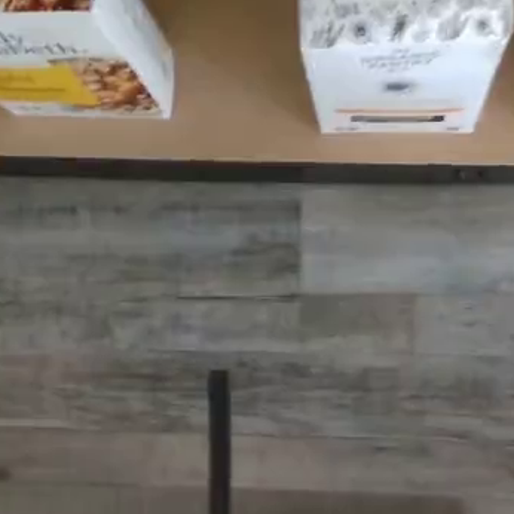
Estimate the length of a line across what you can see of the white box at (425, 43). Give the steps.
Physical span ≈ 12.0 cm
Edge pixels: (302, 43), (505, 43)
Span in the image = 505 - 302 = 203 px
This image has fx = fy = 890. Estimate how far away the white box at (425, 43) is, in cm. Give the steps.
Distance = focal length * physical span / span in the image = 890 * 12.0 / 203 = 52.6 cm
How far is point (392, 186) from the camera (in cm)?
78.0
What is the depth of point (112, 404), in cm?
78.9
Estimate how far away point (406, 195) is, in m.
0.78
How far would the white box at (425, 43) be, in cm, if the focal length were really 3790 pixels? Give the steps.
Distance = focal length * physical span / span in the image = 3790 * 12.0 / 203 = 224.0 cm
